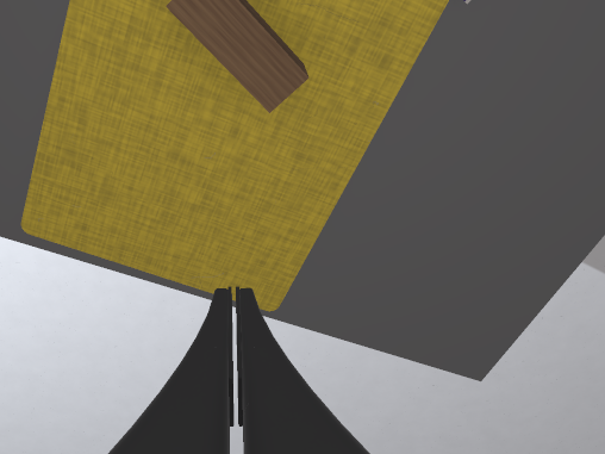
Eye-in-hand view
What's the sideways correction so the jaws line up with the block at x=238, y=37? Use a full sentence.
The lateral offset of the block at x=238, y=37 from the gripper fingertips is 0.2 in right.
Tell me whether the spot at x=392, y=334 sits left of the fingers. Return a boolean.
false
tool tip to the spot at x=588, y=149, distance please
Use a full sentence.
Right now, the spot at x=588, y=149 is 14.8 in from the gripper tips.
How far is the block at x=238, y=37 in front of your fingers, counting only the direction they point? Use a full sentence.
Depth-wise, along the approach, the block at x=238, y=37 lies in front of the fingers by 8.9 in.
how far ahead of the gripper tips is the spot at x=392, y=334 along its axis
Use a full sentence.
The spot at x=392, y=334 lies ahead of the gripper tips, along the gripper axis, by 10.0 in.
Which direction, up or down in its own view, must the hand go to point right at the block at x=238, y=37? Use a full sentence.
For pointing at the block at x=238, y=37, the required shift in the wrist image is up.
